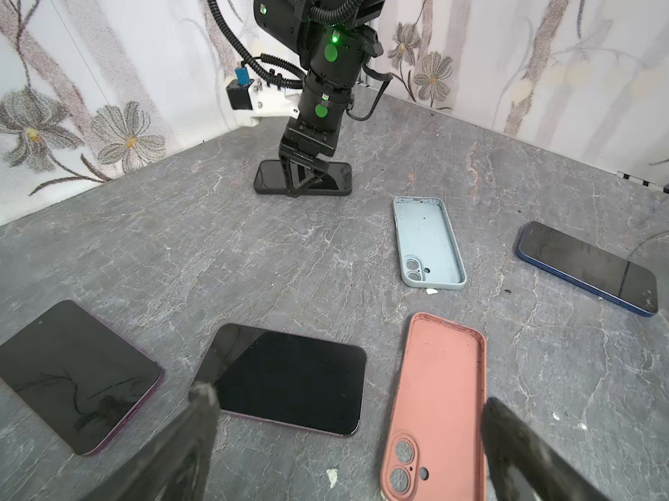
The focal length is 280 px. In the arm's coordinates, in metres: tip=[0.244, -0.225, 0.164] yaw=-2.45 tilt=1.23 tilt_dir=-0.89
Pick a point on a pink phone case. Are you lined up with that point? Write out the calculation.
Pink phone case: pixel (433, 449)
Spot straight below the gripper: (342, 479)
Offset right in the image ≈ 0.071 m
Offset up in the image ≈ 0.017 m
Image right, in the arm's axes = (cos(yaw), sin(yaw)) = (cos(-2.45), sin(-2.45)) = (-0.770, -0.638)
Image up, in the arm's axes = (-sin(yaw), cos(yaw)) = (0.638, -0.770)
Move = offset right × image right + offset up × image up = 0.071 × (-0.770, -0.638) + 0.017 × (0.638, -0.770) = (-0.044, -0.058) m
New position = tip + move = (0.244, -0.225) + (-0.044, -0.058) = (0.200, -0.283) m
Distance to move = √((-0.044)² + (-0.058)²) = 0.073 m
Lined up (within 0.02 m)? 0.073 ≥ 0.02, so no
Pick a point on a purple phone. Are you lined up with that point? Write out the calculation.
Purple phone: pixel (82, 376)
Spot straight below the gripper: (342, 479)
Offset right in the image ≈ -0.225 m
Offset up in the image ≈ 0.067 m
Image right, in the arm's axes = (cos(yaw), sin(yaw)) = (cos(-2.45), sin(-2.45)) = (-0.770, -0.638)
Image up, in the arm's axes = (-sin(yaw), cos(yaw)) = (0.638, -0.770)
Move = offset right × image right + offset up × image up = -0.225 × (-0.770, -0.638) + 0.067 × (0.638, -0.770) = (0.216, 0.092) m
New position = tip + move = (0.244, -0.225) + (0.216, 0.092) = (0.460, -0.133) m
Distance to move = √(0.216² + 0.092²) = 0.235 m
Lined up (within 0.02 m)? 0.235 ≥ 0.02, so no
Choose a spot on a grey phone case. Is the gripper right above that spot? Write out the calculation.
Grey phone case: pixel (430, 261)
Spot straight below the gripper: (342, 479)
Offset right in the image ≈ 0.107 m
Offset up in the image ≈ 0.197 m
Image right, in the arm's axes = (cos(yaw), sin(yaw)) = (cos(-2.45), sin(-2.45)) = (-0.770, -0.638)
Image up, in the arm's axes = (-sin(yaw), cos(yaw)) = (0.638, -0.770)
Move = offset right × image right + offset up × image up = 0.107 × (-0.770, -0.638) + 0.197 × (0.638, -0.770) = (0.043, -0.220) m
New position = tip + move = (0.244, -0.225) + (0.043, -0.220) = (0.287, -0.445) m
Distance to move = √(0.043² + (-0.220)²) = 0.224 m
Lined up (within 0.02 m)? 0.224 ≥ 0.02, so no
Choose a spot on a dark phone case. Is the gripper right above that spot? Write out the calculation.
Dark phone case: pixel (530, 259)
Spot straight below the gripper: (342, 479)
Offset right in the image ≈ 0.231 m
Offset up in the image ≈ 0.199 m
Image right, in the arm's axes = (cos(yaw), sin(yaw)) = (cos(-2.45), sin(-2.45)) = (-0.770, -0.638)
Image up, in the arm's axes = (-sin(yaw), cos(yaw)) = (0.638, -0.770)
Move = offset right × image right + offset up × image up = 0.231 × (-0.770, -0.638) + 0.199 × (0.638, -0.770) = (-0.051, -0.301) m
New position = tip + move = (0.244, -0.225) + (-0.051, -0.301) = (0.193, -0.526) m
Distance to move = √((-0.051)² + (-0.301)²) = 0.305 m
Lined up (within 0.02 m)? 0.305 ≥ 0.02, so no
